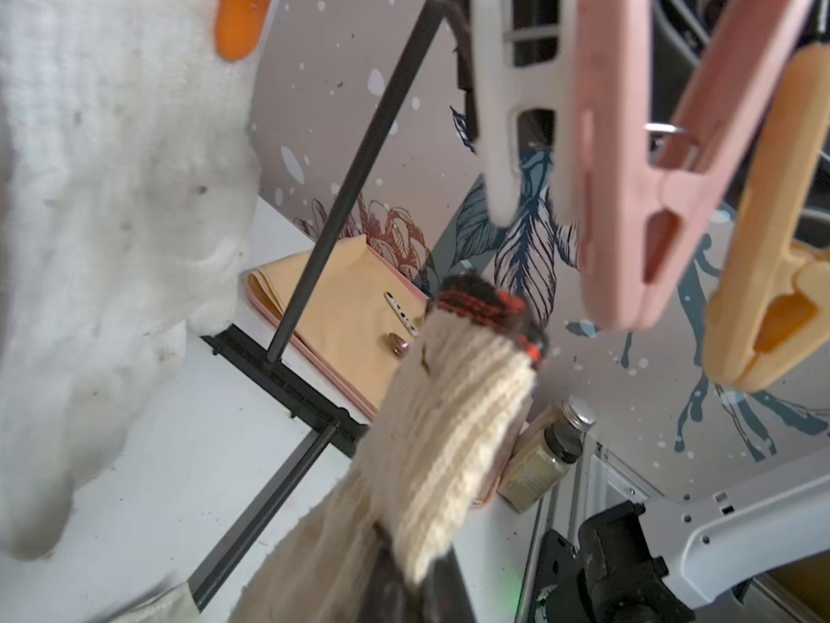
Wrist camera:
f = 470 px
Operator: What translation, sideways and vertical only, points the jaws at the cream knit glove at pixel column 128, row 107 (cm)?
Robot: left 6.7 centimetres, up 7.2 centimetres
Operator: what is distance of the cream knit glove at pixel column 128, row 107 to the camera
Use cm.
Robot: 11.4 centimetres
